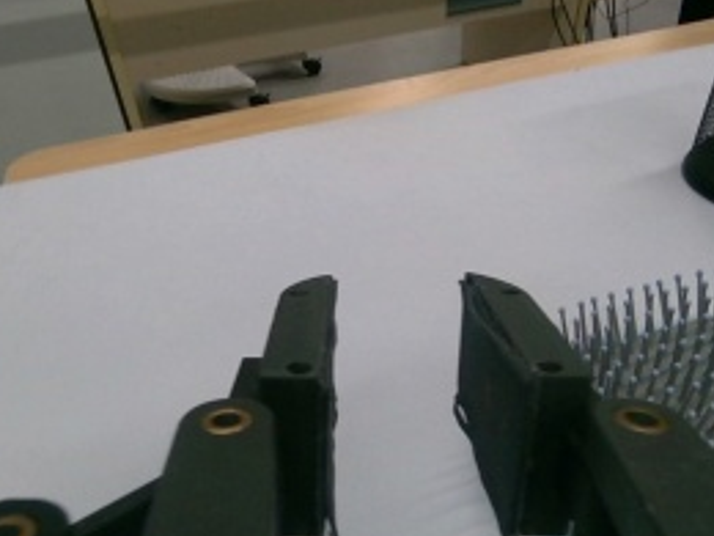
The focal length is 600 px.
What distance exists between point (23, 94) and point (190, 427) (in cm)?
138.7

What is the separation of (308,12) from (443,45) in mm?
1011

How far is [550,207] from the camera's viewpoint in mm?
298

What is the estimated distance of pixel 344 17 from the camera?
1401mm

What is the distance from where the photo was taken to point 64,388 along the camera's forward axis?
21.5cm

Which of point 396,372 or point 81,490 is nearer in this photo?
point 81,490

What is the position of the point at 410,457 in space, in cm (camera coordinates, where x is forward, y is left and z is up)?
(18.7, -1.7, -6.0)

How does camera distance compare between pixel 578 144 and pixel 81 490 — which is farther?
pixel 578 144

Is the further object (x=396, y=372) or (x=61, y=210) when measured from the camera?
(x=61, y=210)

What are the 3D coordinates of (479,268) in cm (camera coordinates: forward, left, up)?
(26.3, -5.3, 0.0)

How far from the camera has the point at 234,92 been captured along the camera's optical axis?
184.8cm

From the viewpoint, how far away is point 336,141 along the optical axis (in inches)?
14.41

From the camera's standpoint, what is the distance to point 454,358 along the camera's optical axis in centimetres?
22.0

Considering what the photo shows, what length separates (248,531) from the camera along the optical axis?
0.170 feet

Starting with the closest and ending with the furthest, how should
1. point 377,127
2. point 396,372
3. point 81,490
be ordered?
1. point 81,490
2. point 396,372
3. point 377,127

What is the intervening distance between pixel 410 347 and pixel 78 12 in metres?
1.231

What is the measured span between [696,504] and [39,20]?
1.378m

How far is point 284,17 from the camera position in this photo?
1354 mm

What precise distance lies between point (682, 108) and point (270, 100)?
168.9 centimetres

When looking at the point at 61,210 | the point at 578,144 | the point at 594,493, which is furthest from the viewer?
the point at 578,144

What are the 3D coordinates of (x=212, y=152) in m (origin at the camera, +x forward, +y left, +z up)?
(0.362, 0.088, 0.070)

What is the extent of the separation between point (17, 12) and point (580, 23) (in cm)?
134.2

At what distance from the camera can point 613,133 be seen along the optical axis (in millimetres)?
359
